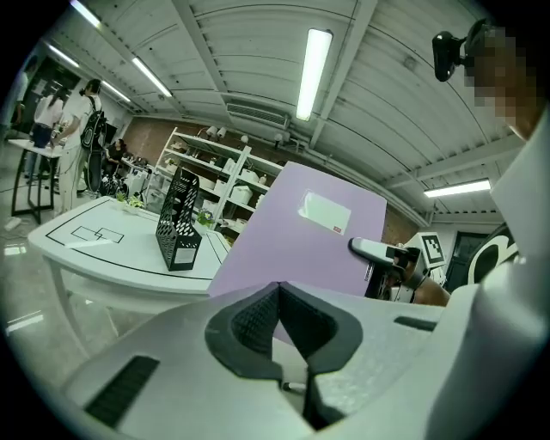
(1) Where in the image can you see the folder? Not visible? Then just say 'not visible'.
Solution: x=296, y=244
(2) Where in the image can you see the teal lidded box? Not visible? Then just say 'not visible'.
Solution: not visible
